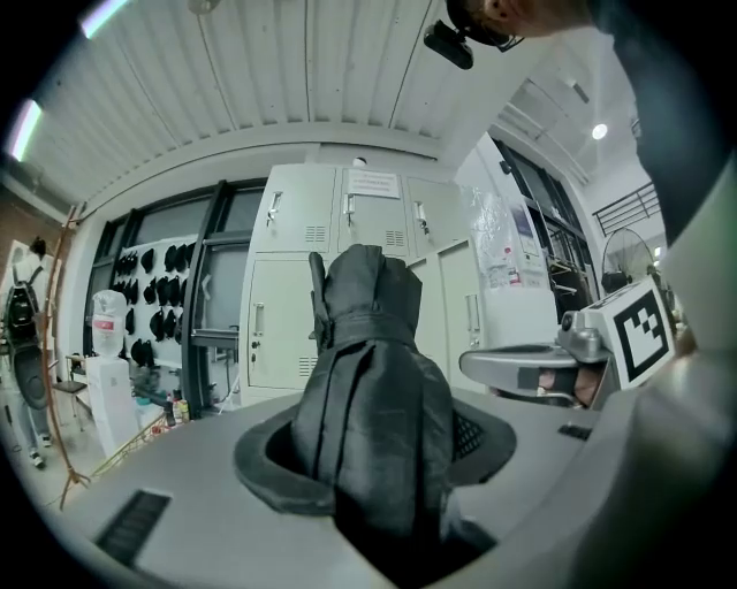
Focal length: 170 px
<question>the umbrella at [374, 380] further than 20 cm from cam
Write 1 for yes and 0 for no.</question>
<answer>0</answer>
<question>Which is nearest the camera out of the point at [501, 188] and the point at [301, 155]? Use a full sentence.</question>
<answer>Out of the point at [501, 188] and the point at [301, 155], closest to the camera is the point at [301, 155].</answer>
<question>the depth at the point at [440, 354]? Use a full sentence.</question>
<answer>In this image, the depth of the point at [440, 354] is roughly 46.0 cm.</answer>
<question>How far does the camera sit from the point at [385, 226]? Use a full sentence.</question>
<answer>In this image, the depth of the point at [385, 226] is roughly 63.0 cm.</answer>
